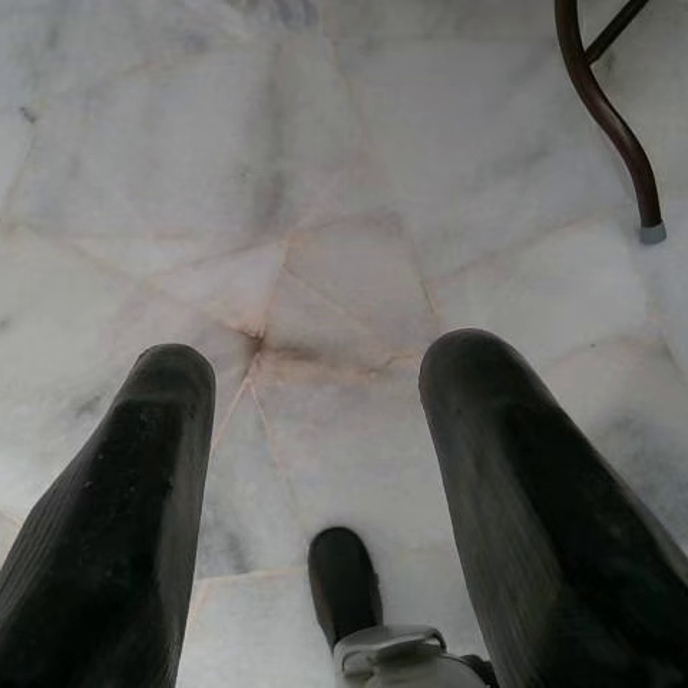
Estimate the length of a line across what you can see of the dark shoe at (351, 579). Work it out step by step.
True span ≈ 6.8 cm
Opposite edges: (313, 595), (373, 571)
Apparent span = sqrt((373 - 313)^2 + (595 - 571)^2) = 65 px
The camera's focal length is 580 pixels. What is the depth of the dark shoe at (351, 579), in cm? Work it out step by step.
Distance from the camera = focal length * true span / apparent span = 580 * 6.8 / 65 = 60.7 cm
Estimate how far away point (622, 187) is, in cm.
75.3
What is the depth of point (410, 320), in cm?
70.4
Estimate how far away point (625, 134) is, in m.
0.663
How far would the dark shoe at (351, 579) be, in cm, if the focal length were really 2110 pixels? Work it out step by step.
Distance from the camera = focal length * true span / apparent span = 2110 * 6.8 / 65 = 220.7 cm
